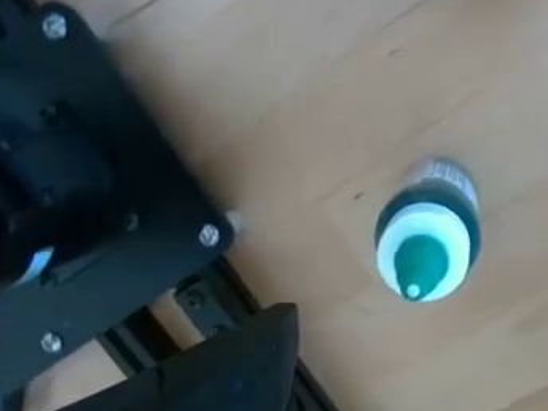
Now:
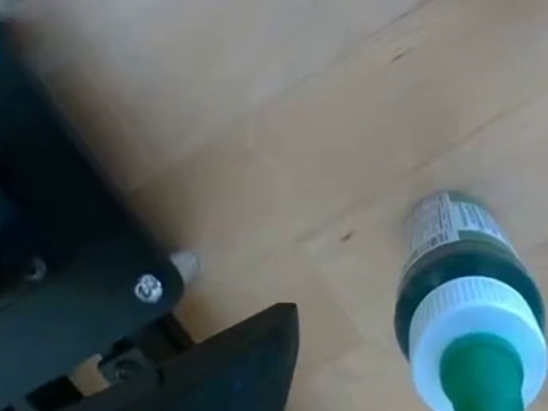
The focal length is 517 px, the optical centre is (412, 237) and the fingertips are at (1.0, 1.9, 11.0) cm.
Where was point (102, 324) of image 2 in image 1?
[175, 264]
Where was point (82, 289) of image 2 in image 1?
[162, 235]
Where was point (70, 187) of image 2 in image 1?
[155, 159]
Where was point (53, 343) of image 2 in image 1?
[141, 278]
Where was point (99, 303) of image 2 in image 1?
[173, 247]
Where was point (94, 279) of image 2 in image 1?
[171, 228]
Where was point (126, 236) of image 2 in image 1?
[194, 196]
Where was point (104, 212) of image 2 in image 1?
[178, 178]
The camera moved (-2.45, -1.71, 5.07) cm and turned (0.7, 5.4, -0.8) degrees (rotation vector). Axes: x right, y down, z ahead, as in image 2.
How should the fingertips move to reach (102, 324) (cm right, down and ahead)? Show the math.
Match in image 1: (175, 264)
Lens distortion: small
With the camera's turn undone = (175, 264) rotated by (-0.7, -5.4, 0.8) degrees = (113, 268)
Disparity in y = 268 − 324 = -56 px
Pixels from centre = 268 − 237 = 31 px
Depth = (focal length × move down − pixels from centre × move ahead) / disparity = (517 × (-1.71) − 31 × 5.07) / (-56) = (-884.07 − 157.17) / (-56) = -1041.24 / (-56) = 18.6 cm
Right of the camera ≈ -11.3 cm
Down from the camera ≈ 3.1 cm
Offset = (right, down, depth) − fingertips = (-11.3, 3.1, 18.6) − (1.0, 1.9, 11.0) = (-12.3, 1.2, 7.6) cm
Between the fingers? no
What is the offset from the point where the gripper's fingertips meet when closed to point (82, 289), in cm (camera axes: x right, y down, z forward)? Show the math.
Match in image 1: (162, 235)
Lens distortion: small
With the camera's turn undone = (162, 235) rotated by (-0.7, -5.4, 0.8) degrees = (99, 237)
Disparity in y = 237 − 289 = -52 px
Pixels from centre = 237 − 237 = 0 px
Depth = (focal length × move down − pixels from centre × move ahead) / disparity = (517 × (-1.71) − 0 × 5.07) / (-52) = (-884.07 − 0) / (-52) = -884.07 / (-52) = 17.0 cm
Right of the camera = (x − centre x) × depth / focal length = (82 − 412) × 17.0 / 517 = -10.9 cm
Down from the camera = (y − centre y) × depth / focal length = (289 − 237) × 17.0 / 517 = 1.7 cm
Offset = (right, down, depth) − fingertips = (-10.9, 1.7, 17.0) − (1.0, 1.9, 11.0) = (-11.9, -0.2, 6.0) cm
Between the fingers? no
